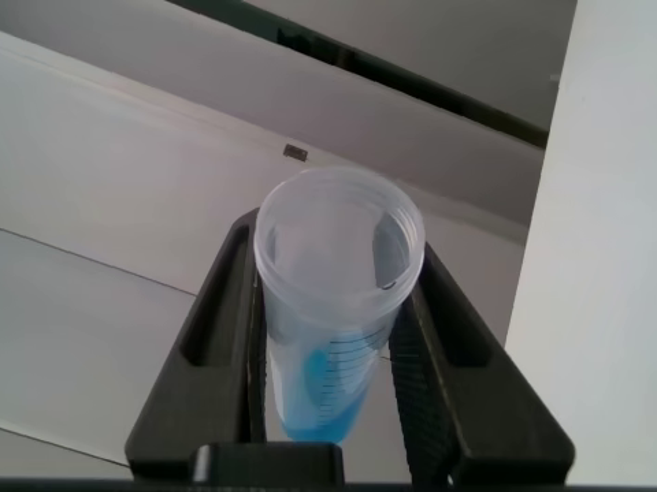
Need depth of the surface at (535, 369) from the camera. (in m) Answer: 0.310 meters.
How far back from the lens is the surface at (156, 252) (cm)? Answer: 93.2 centimeters.
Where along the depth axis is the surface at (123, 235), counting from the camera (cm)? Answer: 91.3 centimeters.
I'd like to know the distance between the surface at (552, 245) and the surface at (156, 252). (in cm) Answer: 80.1 centimeters.
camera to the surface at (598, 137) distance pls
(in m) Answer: 0.334 meters.
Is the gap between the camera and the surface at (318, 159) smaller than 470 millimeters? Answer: No.
